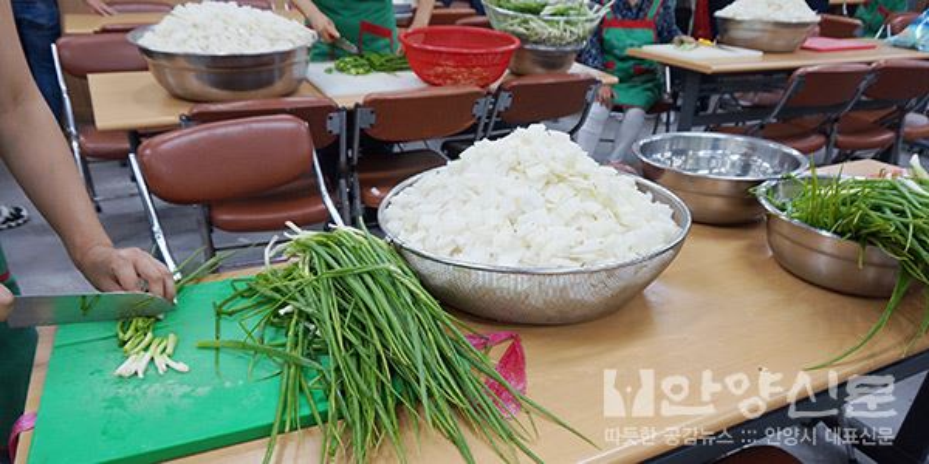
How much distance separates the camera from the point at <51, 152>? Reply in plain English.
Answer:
The camera sees the point at <51, 152> at a depth of 122.1 centimetres.
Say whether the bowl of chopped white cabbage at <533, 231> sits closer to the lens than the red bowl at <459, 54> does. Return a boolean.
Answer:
True
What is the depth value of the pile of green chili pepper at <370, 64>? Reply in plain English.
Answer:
In this image, the depth of the pile of green chili pepper at <370, 64> is roughly 245.3 centimetres.
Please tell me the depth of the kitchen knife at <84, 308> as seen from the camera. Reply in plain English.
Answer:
The distance between the lens and the kitchen knife at <84, 308> is 106.6 centimetres.
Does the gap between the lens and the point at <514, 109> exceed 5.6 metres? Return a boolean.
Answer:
False
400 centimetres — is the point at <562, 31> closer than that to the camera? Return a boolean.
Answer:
True
